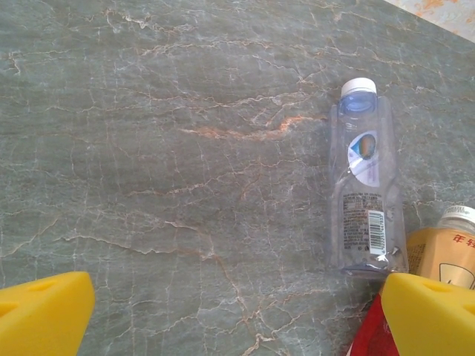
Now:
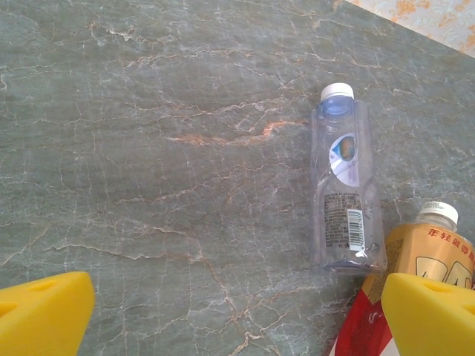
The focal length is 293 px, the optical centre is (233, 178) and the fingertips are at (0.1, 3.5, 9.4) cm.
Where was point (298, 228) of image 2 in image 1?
[314, 228]
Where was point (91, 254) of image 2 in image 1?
[101, 247]
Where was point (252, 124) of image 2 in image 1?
[269, 118]
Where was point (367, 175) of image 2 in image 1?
[388, 175]
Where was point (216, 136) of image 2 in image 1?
[231, 130]
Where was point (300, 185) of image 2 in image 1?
[317, 184]
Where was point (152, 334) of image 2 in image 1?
[160, 332]
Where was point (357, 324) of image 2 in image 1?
[374, 331]
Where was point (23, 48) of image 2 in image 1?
[38, 33]
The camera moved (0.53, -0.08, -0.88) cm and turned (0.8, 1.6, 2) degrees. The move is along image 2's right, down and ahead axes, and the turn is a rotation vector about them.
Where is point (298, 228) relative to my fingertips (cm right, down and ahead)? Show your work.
Match in image 1: (314, 228)
Lens distortion: small
Corrected for the turn = (314, 228) rotated by (-0.8, -1.6, -2) degrees = (307, 229)
Parallax in x = 307 − 298 = 9 px, too small to triangulate
Depth ≈ 25.7 cm
Right of the camera = (x − centre x) × depth ÷ focal length = (298 − 233) × 25.7 ÷ 293 = 5.7 cm
Down from the camera = (y − centre y) × depth ÷ focal length = (228 − 178) × 25.7 ÷ 293 = 4.4 cm
Offset = (right, down, depth) − fingertips = (5.7, 4.4, 25.7) − (0.1, 3.5, 9.4) = (5.6, 0.9, 16.3) cm
Would closing now pinch that exact spot? no
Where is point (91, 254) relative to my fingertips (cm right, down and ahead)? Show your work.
Match in image 1: (101, 247)
Lens distortion: small
Corrected for the turn = (101, 247) rotated by (-0.8, -1.6, -2) degrees = (93, 257)
Parallax in y = 257 − 254 = 3 px, too small to triangulate
Depth ≈ 19.7 cm
Right of the camera ≈ -9.7 cm
Down from the camera ≈ 5.2 cm
Offset = (right, down, depth) − fingertips = (-9.7, 5.2, 19.7) − (0.1, 3.5, 9.4) = (-9.8, 1.7, 10.3) cm
Would closing now pinch that exact spot? no
